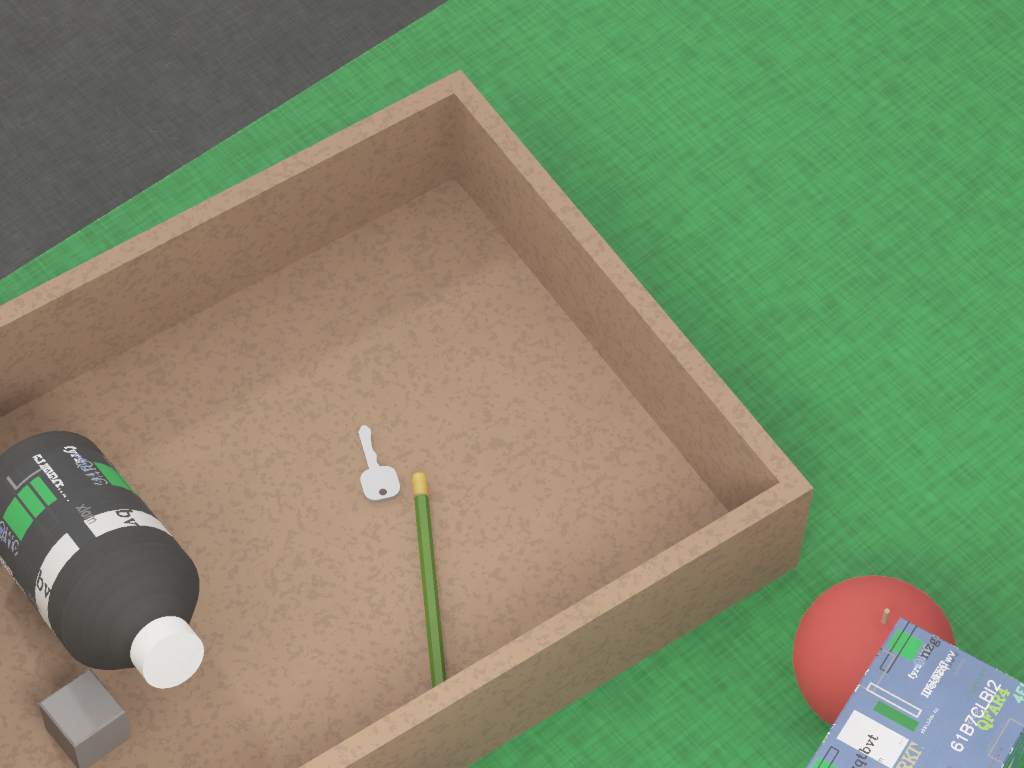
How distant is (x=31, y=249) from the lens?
225.6cm

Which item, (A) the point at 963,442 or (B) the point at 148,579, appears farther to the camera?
(A) the point at 963,442

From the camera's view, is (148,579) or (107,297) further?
(107,297)

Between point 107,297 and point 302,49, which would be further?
point 302,49

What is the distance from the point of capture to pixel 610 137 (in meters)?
1.535

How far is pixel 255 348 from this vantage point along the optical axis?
57.26 inches

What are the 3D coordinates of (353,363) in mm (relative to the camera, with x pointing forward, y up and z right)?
(1450, 10, -81)

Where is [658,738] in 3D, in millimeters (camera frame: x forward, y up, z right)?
(1342, -167, 69)

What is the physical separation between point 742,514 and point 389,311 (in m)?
0.245

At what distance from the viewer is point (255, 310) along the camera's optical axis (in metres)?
1.467

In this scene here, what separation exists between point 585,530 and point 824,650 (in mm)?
153

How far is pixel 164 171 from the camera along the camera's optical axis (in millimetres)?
2300

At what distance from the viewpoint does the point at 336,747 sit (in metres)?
1.255

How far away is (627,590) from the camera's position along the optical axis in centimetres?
130.0

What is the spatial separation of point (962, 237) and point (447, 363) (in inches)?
11.17

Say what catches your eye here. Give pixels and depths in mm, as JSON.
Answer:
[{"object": "cube", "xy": [85, 719], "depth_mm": 1308}, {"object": "bottle", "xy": [97, 560], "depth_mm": 1275}]

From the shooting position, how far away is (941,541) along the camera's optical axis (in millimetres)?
1402

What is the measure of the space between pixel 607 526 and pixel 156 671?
25.2 centimetres
